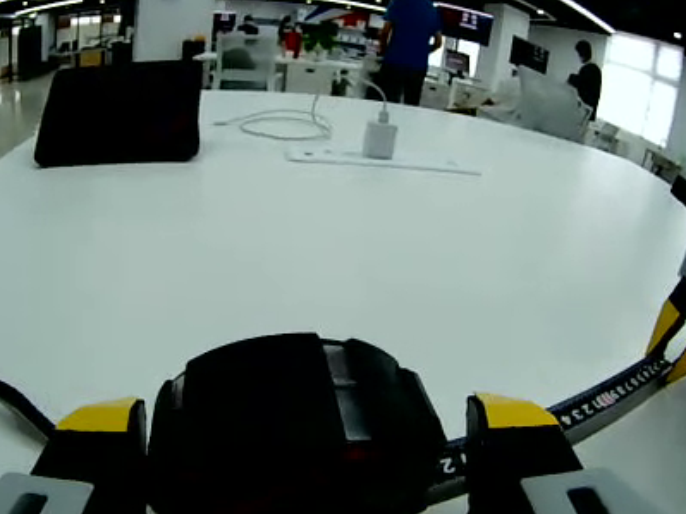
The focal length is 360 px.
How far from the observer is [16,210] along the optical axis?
0.253m

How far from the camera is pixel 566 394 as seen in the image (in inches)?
7.26

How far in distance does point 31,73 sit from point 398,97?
559.1 centimetres

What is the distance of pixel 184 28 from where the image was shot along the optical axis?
4183mm

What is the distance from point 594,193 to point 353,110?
0.581 metres

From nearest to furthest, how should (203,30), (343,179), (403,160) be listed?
1. (343,179)
2. (403,160)
3. (203,30)

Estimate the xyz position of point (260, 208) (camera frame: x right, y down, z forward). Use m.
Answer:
(-0.076, -0.044, 0.329)

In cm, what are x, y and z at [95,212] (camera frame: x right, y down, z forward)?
(-22.6, -3.7, 27.9)

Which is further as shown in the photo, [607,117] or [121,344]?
[607,117]

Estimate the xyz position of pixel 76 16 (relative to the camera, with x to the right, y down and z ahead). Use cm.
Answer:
(-433.5, -383.4, 379.3)

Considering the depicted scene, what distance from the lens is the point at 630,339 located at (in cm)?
23.2

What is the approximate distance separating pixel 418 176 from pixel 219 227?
0.952 ft

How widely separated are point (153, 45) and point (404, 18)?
3.779m

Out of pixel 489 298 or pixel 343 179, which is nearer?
pixel 489 298

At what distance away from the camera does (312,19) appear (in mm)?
4869

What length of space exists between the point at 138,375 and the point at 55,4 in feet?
23.084

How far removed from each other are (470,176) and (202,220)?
1.298 feet

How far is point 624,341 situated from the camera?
0.230 meters

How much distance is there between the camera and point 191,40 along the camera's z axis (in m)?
4.236

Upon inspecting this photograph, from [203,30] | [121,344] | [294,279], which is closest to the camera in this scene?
[121,344]

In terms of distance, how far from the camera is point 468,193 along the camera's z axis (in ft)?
1.478

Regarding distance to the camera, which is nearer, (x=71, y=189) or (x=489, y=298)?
(x=489, y=298)

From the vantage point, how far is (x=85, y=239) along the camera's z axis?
242mm
